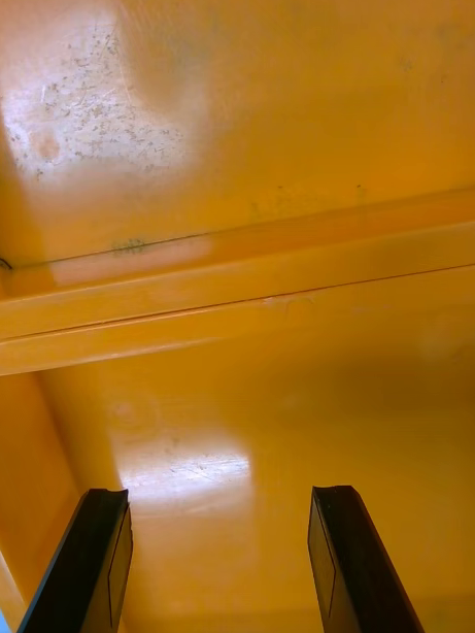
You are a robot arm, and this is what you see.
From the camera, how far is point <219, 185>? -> 0.197 m
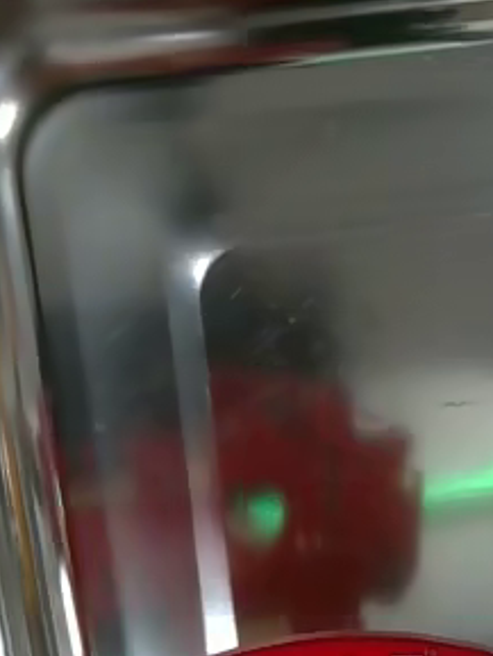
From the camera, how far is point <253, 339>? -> 0.160 m
